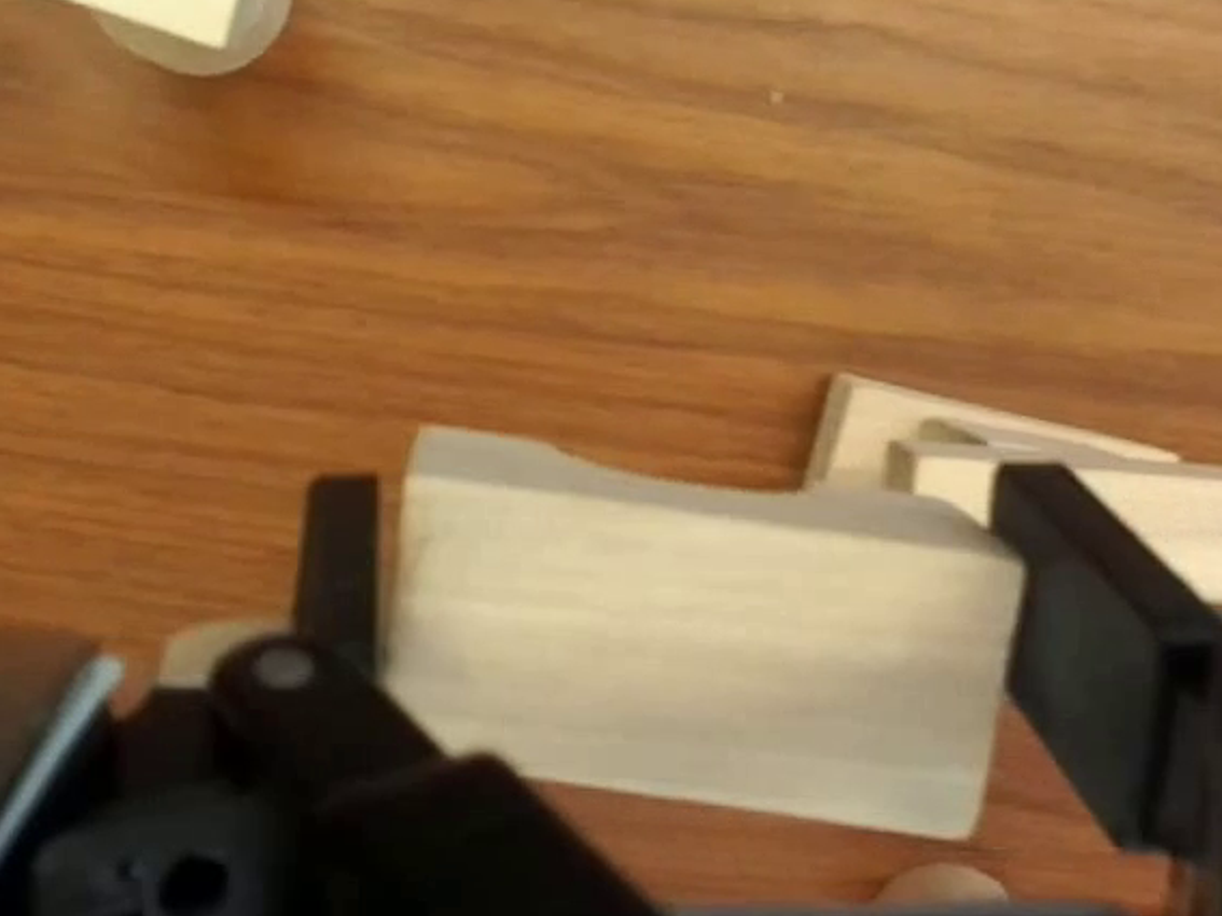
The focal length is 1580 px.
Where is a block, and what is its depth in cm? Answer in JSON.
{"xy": [695, 630], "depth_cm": 15.6}
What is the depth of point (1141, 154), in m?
0.30
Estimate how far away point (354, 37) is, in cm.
29.8
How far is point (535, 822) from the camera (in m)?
0.09
